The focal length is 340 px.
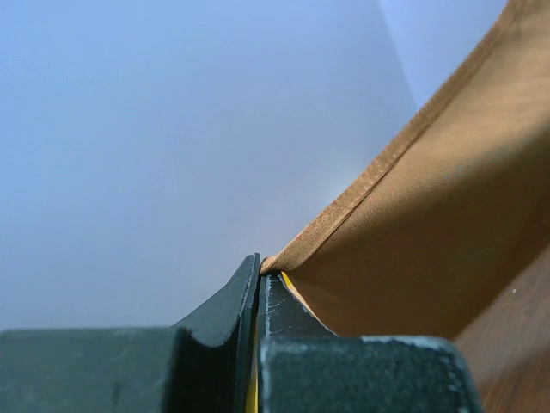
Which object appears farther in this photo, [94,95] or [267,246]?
[267,246]

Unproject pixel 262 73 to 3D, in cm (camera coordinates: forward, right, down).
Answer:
(74.7, -4.0, -30.3)

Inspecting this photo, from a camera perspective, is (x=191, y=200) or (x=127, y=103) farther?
(x=191, y=200)

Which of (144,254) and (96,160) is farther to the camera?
(144,254)

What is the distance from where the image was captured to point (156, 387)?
0.102 feet

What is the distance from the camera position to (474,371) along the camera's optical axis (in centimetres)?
54.4

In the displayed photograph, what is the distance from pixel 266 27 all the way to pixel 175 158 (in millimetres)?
351

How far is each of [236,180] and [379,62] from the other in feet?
1.734

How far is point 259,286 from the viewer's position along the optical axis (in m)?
0.108

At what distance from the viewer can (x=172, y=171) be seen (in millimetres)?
686

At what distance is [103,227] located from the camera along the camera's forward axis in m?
0.638

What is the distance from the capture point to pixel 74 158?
589mm

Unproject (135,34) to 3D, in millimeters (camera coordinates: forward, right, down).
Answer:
(599, -263, -315)

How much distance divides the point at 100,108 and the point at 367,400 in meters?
0.684

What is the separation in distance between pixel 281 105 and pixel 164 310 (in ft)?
1.760

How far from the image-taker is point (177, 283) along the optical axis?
74.2 cm

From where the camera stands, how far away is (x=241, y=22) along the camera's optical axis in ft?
2.286
